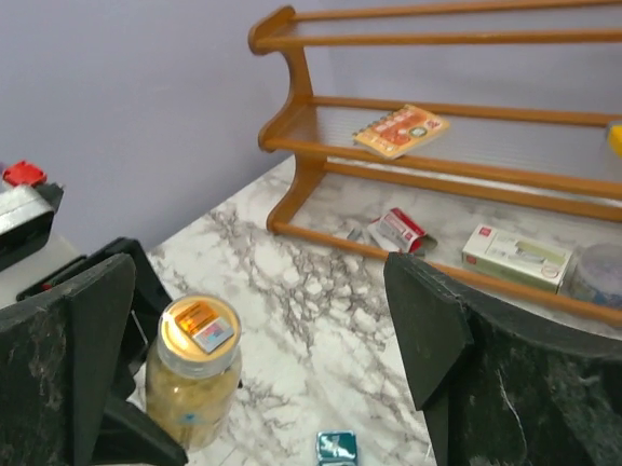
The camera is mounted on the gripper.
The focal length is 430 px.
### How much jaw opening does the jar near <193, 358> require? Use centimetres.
~5 centimeters

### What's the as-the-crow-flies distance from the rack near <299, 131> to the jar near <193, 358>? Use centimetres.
~49 centimeters

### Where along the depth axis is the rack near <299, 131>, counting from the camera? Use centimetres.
~64 centimeters

